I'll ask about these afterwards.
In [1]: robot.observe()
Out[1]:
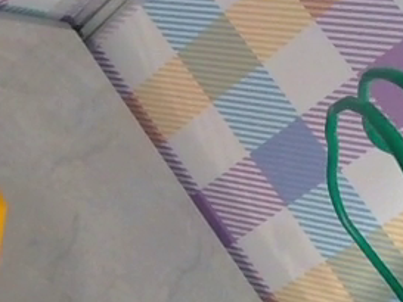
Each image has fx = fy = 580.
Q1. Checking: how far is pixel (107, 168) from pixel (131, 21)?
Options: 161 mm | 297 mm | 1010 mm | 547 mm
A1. 297 mm

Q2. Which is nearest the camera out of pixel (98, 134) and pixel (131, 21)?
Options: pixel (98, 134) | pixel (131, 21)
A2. pixel (98, 134)

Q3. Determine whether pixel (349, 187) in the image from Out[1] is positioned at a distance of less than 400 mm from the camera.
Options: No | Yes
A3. No

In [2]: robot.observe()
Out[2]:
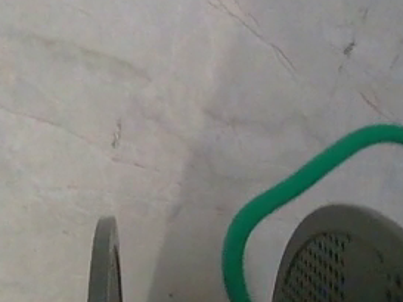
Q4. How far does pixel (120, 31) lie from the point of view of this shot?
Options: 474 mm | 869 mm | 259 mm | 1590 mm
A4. 259 mm

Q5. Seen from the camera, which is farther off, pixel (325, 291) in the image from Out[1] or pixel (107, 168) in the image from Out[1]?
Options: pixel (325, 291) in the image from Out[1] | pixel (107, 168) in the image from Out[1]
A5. pixel (325, 291) in the image from Out[1]

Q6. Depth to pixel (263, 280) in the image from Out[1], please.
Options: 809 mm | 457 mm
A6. 809 mm

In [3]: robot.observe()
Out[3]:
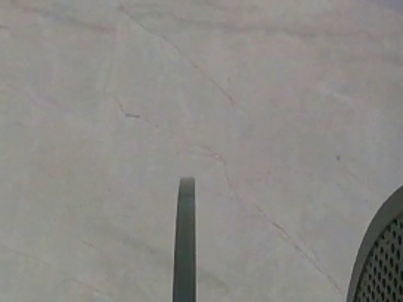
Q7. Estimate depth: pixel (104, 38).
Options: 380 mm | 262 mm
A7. 380 mm

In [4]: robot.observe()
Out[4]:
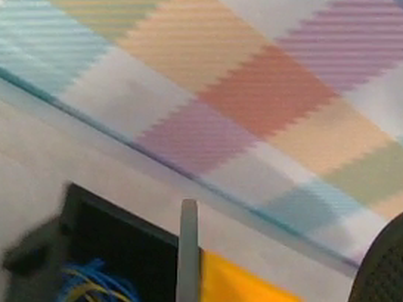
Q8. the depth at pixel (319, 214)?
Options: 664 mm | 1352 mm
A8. 664 mm

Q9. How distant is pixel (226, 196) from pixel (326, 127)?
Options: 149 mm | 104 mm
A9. 149 mm

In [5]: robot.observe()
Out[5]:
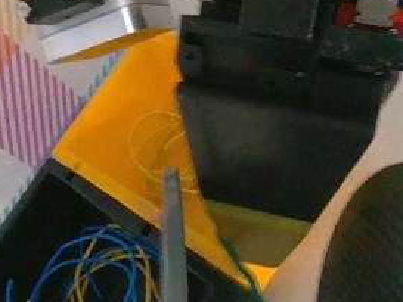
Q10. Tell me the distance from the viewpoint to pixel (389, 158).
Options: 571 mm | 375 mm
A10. 375 mm

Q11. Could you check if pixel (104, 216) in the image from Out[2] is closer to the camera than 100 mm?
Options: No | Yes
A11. No

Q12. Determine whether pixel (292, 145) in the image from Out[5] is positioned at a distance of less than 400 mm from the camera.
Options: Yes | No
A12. Yes

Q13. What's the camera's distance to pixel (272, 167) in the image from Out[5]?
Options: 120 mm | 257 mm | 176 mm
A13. 176 mm

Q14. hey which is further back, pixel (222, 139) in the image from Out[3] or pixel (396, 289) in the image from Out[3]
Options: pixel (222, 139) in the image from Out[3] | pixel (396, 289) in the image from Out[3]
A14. pixel (222, 139) in the image from Out[3]

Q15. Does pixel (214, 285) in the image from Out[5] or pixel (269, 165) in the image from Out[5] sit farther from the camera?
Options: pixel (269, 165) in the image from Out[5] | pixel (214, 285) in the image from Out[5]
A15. pixel (214, 285) in the image from Out[5]

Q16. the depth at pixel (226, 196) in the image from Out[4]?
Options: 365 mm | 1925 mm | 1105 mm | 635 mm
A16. 635 mm

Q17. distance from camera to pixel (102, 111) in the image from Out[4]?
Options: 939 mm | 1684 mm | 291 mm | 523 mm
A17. 523 mm

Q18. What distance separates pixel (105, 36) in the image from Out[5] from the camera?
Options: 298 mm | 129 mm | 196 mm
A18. 196 mm

